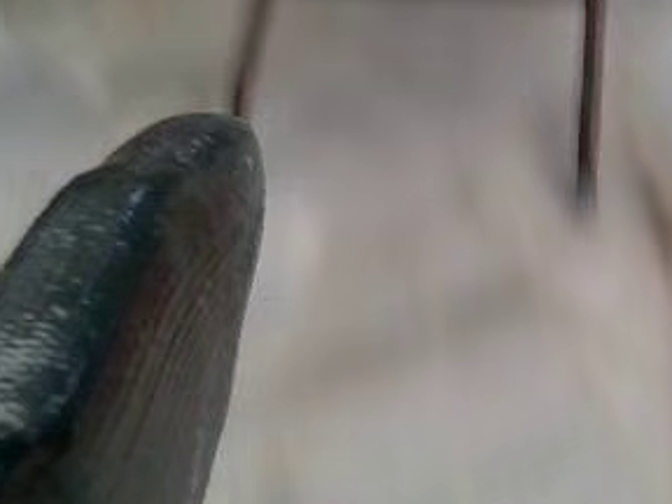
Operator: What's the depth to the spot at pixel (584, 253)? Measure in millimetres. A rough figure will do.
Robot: 960mm
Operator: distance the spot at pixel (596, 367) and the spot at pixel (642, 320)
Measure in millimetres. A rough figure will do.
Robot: 68mm
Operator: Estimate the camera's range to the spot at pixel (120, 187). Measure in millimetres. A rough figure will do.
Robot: 74mm
